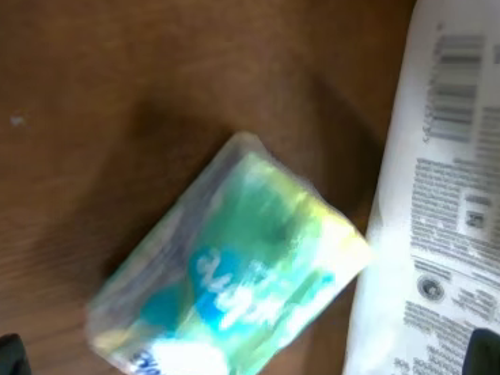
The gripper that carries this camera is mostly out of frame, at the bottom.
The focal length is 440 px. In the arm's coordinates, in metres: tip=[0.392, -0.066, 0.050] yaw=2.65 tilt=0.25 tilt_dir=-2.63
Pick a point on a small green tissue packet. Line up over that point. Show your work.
Small green tissue packet: pixel (253, 253)
Where the gripper would land: (234, 306)
Gap right in the image ~ 0.005 m
Gap up in the image ~ 0.014 m
Image right, in the arm's axes = (cos(yaw), sin(yaw)) = (cos(2.65), sin(2.65)) = (-0.882, 0.472)
Image up, in the arm's axes = (-sin(yaw), cos(yaw)) = (-0.472, -0.882)
Move = gap right * image right + gap up * image up = 0.005 * (-0.882, 0.472) + 0.014 * (-0.472, -0.882) = (-0.011, -0.010) m
New position = tip + move = (0.392, -0.066) + (-0.011, -0.010) = (0.381, -0.076) m
Distance to move = sqrt((-0.011)**2 + (-0.010)**2) = 0.015 m
Lined up before moving (within 0.02 m)? 0.015 < 0.02, so yes
